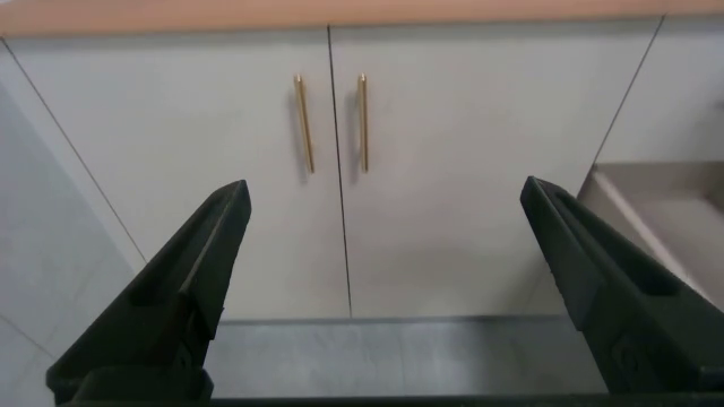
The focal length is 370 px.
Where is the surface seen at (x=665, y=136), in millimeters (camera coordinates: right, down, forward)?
(453, -110, 517)

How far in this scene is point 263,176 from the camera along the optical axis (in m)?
0.551

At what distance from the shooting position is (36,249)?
48.7 centimetres

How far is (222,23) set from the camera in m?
0.395

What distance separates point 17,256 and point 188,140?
10.26 inches

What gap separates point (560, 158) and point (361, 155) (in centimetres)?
30.4

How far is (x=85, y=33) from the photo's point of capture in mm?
405

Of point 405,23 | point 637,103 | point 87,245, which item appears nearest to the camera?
point 405,23

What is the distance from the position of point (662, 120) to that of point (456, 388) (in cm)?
64.0

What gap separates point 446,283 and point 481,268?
0.256ft

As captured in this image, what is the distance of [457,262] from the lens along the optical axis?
70.1 cm

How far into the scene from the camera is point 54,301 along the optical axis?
516mm

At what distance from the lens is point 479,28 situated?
0.408 metres

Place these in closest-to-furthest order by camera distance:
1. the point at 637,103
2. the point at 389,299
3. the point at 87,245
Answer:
the point at 637,103
the point at 87,245
the point at 389,299

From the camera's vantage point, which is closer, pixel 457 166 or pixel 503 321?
pixel 457 166

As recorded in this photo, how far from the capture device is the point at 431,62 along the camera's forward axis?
1.431 feet

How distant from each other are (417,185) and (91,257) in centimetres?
54.2

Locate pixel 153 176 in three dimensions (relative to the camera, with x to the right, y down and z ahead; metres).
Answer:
(-0.313, -0.052, 0.549)

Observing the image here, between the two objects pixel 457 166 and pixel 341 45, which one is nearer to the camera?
pixel 341 45

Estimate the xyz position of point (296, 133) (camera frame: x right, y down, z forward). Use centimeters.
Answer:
(-8.5, -10.7, 50.3)

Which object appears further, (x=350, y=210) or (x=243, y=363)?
(x=243, y=363)

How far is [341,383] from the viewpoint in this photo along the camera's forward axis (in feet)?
2.657

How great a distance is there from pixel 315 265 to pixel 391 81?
38.0 cm
